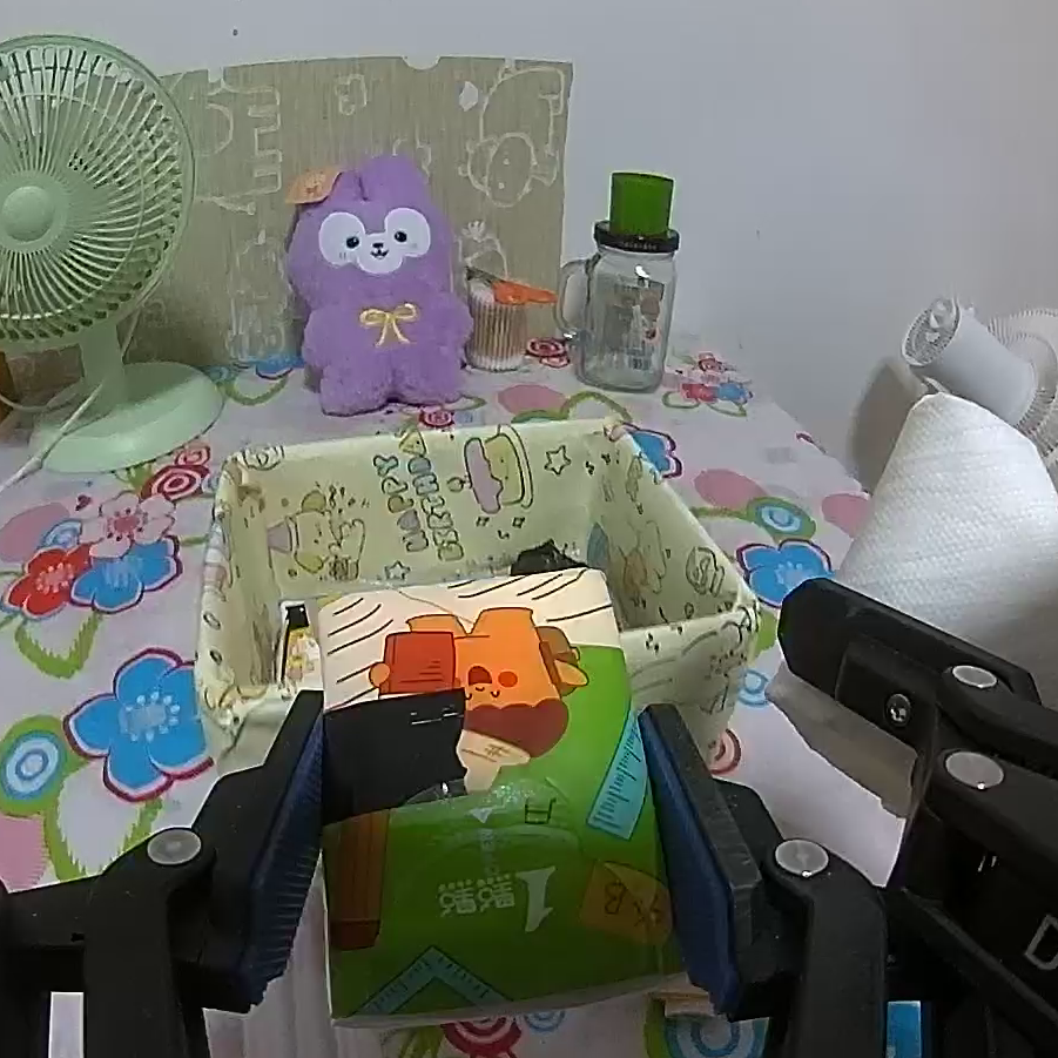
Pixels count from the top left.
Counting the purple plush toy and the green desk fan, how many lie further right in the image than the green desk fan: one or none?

one

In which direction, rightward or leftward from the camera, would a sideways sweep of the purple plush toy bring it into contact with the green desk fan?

leftward

